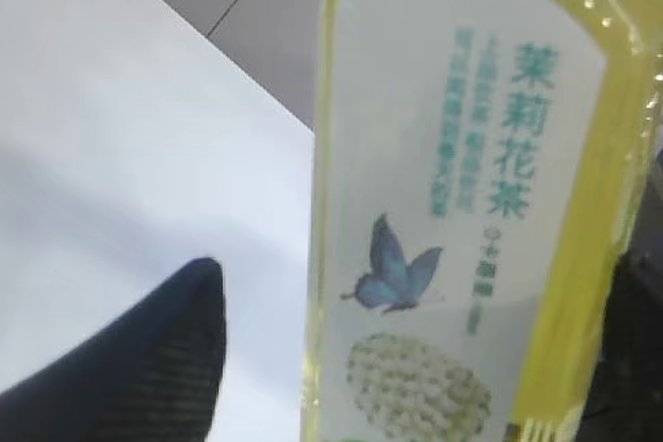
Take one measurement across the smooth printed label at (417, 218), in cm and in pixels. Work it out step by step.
Physical size ≈ 3.8 cm
Edges: (327, 215), (561, 225)
Apparent size = √((561 - 327)² + (225 - 215)²) = 234 px
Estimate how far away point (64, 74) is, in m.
0.550
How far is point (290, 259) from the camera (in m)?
0.591
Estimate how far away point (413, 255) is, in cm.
10.5
